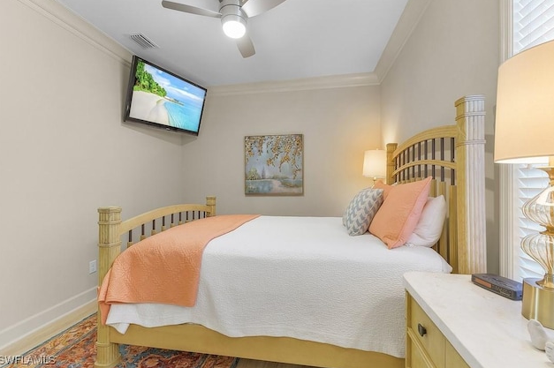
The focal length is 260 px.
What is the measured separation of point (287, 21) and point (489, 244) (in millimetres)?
2246

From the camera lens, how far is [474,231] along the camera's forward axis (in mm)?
1223

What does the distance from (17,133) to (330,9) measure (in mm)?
2570

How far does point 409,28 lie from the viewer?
7.68ft

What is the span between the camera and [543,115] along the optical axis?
60cm

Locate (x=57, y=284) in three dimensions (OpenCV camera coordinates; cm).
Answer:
(-182, 83, 216)

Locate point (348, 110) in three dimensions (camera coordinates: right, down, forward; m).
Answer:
(0.99, -1.02, 3.60)

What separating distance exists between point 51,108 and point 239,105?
2256mm

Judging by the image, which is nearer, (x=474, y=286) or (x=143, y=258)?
(x=474, y=286)

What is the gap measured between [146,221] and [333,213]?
2487 millimetres

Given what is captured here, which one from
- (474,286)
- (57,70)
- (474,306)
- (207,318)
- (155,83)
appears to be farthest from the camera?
(155,83)

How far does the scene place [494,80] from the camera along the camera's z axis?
1.28 meters

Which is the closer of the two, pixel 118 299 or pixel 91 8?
pixel 118 299

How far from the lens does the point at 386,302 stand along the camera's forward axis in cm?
131

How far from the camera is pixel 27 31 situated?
1.93 meters

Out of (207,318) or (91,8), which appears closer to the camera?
(207,318)

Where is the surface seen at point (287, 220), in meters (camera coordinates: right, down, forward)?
(0.11, 0.36, 2.62)

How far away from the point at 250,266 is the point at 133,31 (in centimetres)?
251

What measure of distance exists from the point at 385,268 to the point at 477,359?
0.74 metres

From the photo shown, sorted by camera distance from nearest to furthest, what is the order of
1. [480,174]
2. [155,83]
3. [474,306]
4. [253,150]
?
[474,306], [480,174], [155,83], [253,150]

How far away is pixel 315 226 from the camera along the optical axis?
2246 mm

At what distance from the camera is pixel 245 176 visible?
388 centimetres

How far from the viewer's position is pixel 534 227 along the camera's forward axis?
1.05 metres
